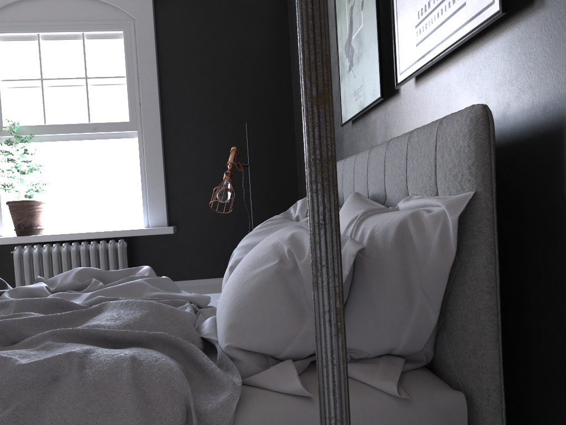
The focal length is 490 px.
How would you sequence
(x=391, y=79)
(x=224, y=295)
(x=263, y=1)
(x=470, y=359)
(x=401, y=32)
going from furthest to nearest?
(x=263, y=1) > (x=391, y=79) > (x=401, y=32) > (x=224, y=295) > (x=470, y=359)

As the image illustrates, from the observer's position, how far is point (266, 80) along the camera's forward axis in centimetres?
522

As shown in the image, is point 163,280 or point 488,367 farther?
point 163,280

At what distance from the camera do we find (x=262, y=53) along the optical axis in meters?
5.21

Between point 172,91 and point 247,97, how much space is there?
779 mm

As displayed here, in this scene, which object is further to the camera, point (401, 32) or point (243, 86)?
point (243, 86)

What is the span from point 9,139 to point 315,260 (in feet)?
16.1

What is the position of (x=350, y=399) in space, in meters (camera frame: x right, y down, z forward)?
(0.17, 0.45, 1.24)

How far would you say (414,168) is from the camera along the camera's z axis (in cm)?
156

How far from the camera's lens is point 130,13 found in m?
4.91

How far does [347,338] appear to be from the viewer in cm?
141

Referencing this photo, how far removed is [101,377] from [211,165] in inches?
161

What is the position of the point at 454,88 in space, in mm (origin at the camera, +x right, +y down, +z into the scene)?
(565, -440, 1619)

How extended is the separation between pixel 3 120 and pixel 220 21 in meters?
2.40

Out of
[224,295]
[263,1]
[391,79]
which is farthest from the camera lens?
[263,1]

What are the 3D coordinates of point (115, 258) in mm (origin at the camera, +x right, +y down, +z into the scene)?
(-1654, 359, 4833)

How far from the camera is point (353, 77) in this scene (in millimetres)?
2644

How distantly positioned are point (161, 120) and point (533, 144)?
4.38 meters

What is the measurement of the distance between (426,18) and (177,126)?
3.82 metres

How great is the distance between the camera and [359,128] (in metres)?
2.78

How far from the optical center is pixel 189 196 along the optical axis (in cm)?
517

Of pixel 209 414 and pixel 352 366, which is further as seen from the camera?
pixel 352 366

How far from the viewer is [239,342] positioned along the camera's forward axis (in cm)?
139
